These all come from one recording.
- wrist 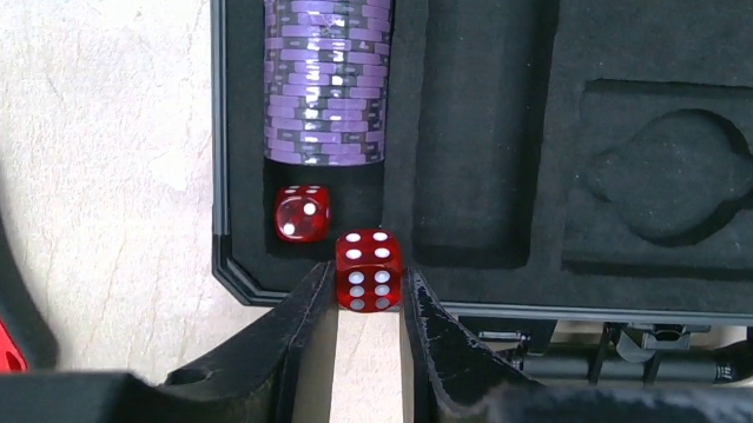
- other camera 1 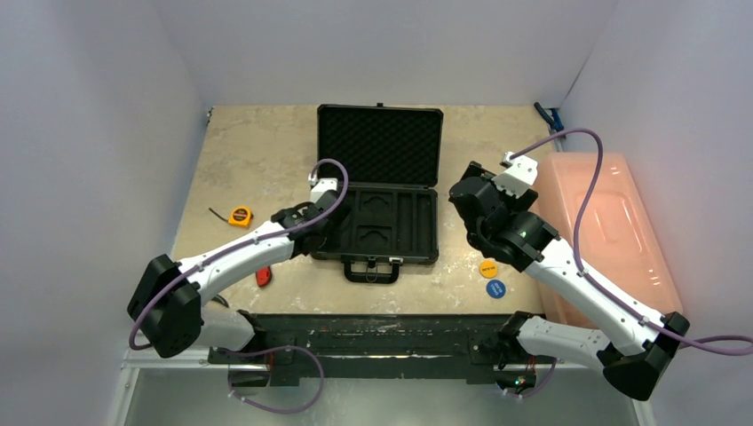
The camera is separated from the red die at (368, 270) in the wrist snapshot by 13.9 cm.
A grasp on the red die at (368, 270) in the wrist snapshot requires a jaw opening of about 1.9 cm.
